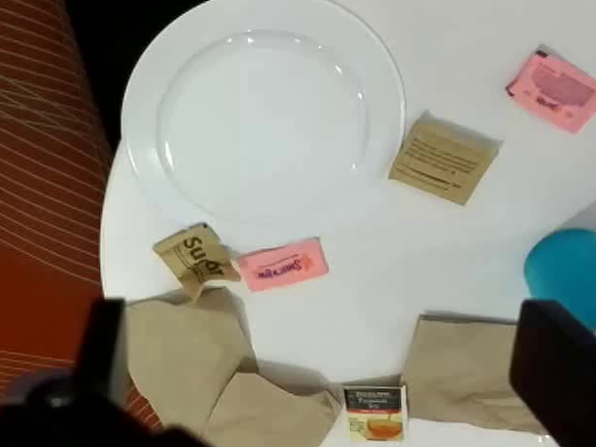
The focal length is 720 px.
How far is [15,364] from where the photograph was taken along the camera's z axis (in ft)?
3.211

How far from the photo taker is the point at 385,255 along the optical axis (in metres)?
0.555

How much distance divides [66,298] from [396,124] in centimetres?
59.0

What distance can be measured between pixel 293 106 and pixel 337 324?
7.66 inches

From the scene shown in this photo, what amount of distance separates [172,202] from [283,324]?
145 mm

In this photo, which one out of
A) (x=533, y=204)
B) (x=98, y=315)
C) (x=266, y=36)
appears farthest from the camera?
(x=533, y=204)

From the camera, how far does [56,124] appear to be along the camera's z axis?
79.5 centimetres

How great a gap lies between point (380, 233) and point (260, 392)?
0.179 metres

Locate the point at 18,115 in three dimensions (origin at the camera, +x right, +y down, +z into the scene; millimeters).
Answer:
(-317, -124, 784)

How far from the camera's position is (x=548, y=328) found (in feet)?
0.506

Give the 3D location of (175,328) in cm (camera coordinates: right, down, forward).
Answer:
(-9.9, 8.6, 57.4)

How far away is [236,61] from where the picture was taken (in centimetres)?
46.3

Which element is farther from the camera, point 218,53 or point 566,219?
point 566,219

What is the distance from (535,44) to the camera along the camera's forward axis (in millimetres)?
477

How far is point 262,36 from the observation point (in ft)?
1.495

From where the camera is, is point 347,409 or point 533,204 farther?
point 347,409

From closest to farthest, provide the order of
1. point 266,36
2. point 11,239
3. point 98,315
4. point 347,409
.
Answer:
point 98,315 → point 266,36 → point 347,409 → point 11,239

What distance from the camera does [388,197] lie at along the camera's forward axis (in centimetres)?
52.8

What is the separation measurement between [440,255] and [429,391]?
138 mm

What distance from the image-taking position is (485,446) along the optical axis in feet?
2.233

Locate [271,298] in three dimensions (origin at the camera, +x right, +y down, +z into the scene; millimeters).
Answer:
(-22, 59, 570)

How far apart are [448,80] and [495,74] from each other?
0.029 m

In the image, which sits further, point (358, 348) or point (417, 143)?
point (358, 348)
